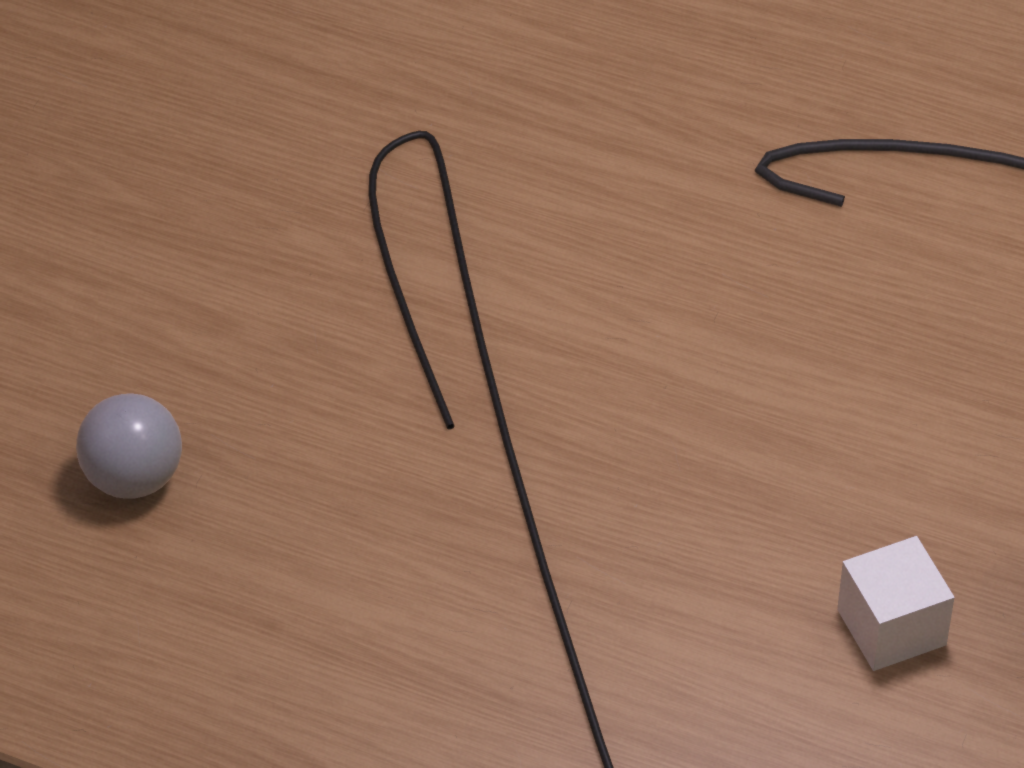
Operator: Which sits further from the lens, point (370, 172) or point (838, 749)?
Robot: point (370, 172)
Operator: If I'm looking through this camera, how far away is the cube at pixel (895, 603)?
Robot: 4.1 ft
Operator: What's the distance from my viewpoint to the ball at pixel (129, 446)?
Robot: 4.3 ft
